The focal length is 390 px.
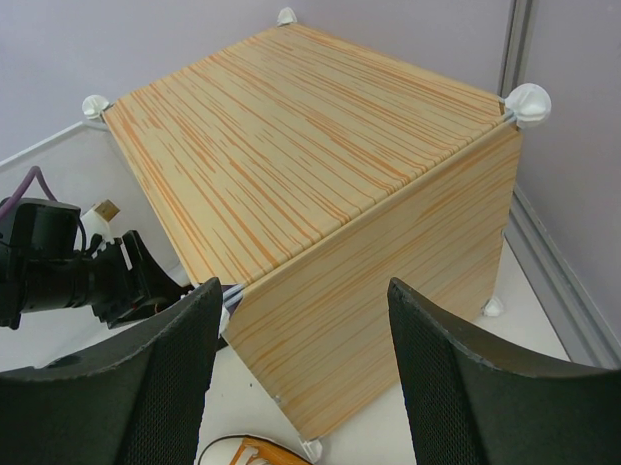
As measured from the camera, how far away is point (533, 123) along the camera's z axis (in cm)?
32.1

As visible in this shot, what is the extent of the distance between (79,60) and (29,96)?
0.125 metres

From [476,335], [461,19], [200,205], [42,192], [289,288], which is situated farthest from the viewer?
[461,19]

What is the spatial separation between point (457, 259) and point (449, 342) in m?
0.340

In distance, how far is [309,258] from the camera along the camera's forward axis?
10.77 inches

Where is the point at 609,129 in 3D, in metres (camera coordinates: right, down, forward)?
(0.366, -0.126, 0.476)

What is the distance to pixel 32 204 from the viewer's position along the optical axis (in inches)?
15.11

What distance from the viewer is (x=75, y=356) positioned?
7.7 centimetres

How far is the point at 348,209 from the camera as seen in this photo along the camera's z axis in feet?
0.935

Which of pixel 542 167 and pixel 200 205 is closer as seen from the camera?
pixel 200 205

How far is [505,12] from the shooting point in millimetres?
608

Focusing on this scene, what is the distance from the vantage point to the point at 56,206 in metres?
0.403

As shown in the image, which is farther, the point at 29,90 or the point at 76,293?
the point at 29,90

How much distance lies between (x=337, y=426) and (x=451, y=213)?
297 millimetres

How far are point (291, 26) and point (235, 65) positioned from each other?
12.1cm

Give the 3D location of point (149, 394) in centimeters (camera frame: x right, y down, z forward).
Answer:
(-3.4, 3.4, 8.1)

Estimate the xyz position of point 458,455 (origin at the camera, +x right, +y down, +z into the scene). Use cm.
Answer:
(3.1, 4.6, 8.1)

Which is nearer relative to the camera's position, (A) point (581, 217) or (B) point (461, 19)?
(A) point (581, 217)

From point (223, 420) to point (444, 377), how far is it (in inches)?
19.86

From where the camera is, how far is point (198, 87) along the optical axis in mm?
487

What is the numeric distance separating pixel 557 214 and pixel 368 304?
1.455 feet

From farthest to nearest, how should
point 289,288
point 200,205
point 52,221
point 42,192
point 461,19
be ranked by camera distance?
point 461,19 > point 42,192 > point 52,221 > point 200,205 > point 289,288

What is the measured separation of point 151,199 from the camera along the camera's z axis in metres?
0.348
